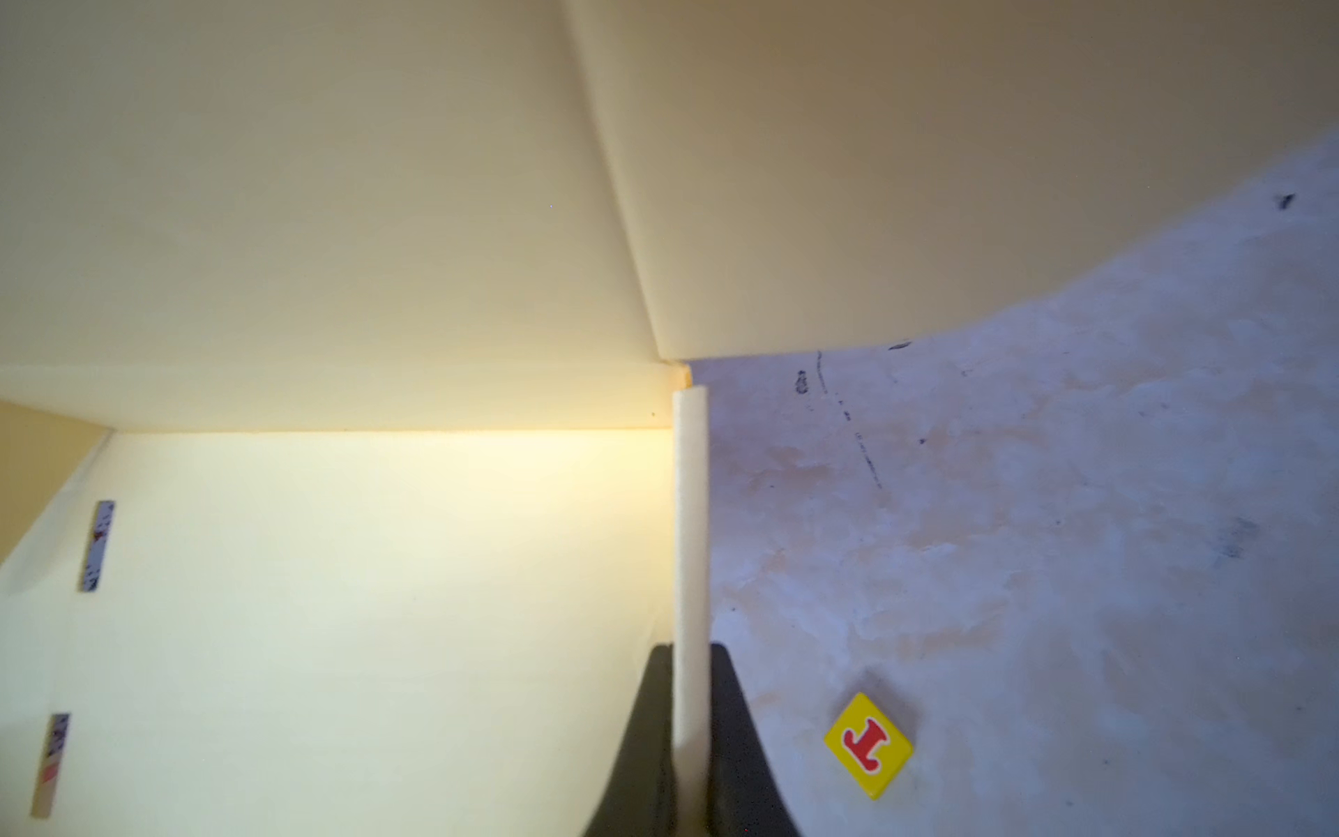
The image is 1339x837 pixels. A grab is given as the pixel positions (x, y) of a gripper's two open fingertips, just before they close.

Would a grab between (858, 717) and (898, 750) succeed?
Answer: No

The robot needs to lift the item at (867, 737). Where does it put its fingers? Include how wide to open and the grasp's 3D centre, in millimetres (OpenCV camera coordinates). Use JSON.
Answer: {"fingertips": [[836, 790], [904, 702]], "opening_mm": 51, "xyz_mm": [94, 155, 229]}

